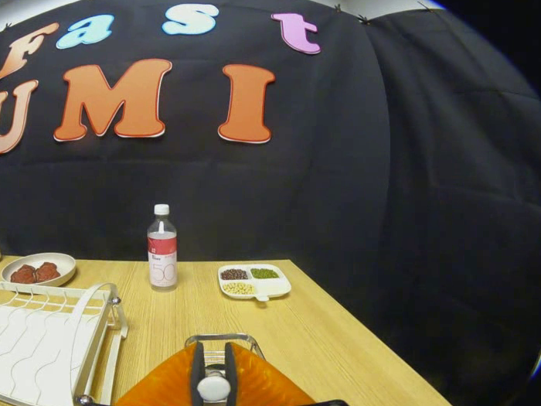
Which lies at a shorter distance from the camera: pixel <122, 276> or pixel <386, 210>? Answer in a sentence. Pixel <122, 276> is closer to the camera.
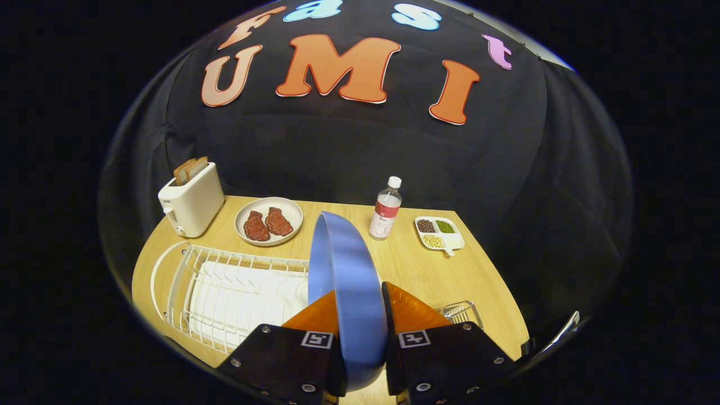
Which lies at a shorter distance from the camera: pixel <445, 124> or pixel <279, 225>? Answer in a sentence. Pixel <279, 225> is closer to the camera.
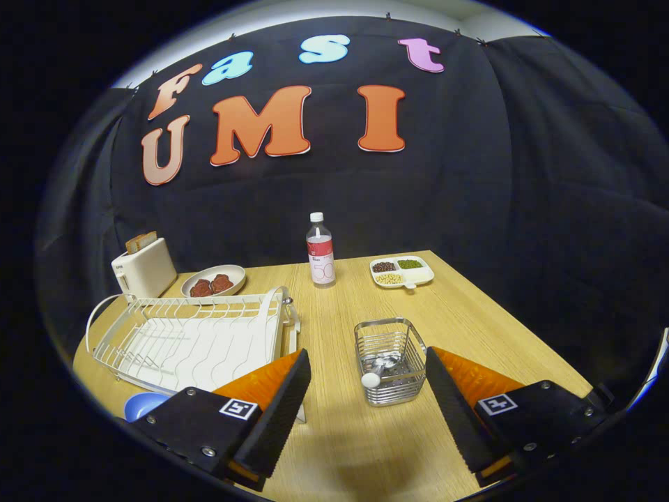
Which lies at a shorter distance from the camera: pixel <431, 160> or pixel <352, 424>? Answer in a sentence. Pixel <352, 424> is closer to the camera.
